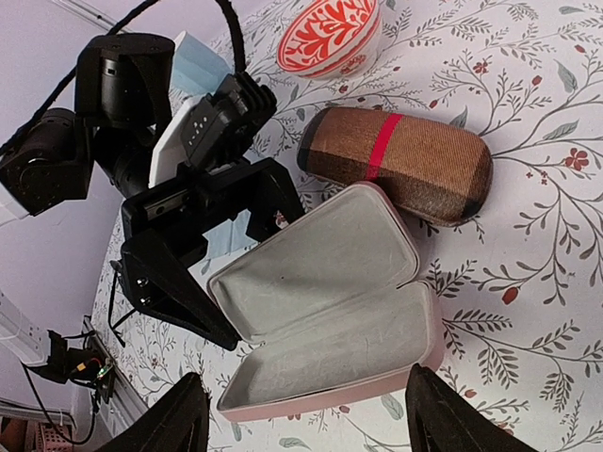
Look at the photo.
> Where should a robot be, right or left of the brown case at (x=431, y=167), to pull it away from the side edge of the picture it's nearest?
left
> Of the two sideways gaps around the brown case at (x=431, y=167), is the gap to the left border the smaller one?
no
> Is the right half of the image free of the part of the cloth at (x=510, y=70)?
no
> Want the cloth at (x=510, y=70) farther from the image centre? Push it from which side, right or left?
left
